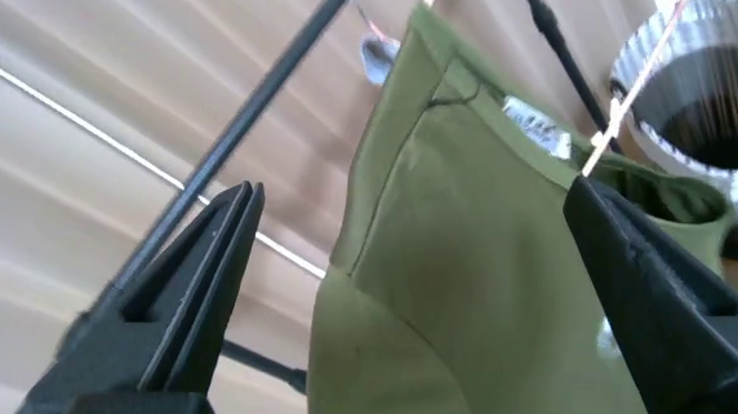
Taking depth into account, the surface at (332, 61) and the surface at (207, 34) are 21.9 centimeters apart.
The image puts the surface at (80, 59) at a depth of 59.5 centimeters.
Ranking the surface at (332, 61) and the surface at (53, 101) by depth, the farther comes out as the surface at (332, 61).
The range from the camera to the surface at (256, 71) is 72.6 centimeters.
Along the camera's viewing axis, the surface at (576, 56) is 118.2 centimeters out.
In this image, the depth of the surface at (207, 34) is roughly 67.2 centimeters.
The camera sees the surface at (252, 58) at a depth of 71.8 centimeters.
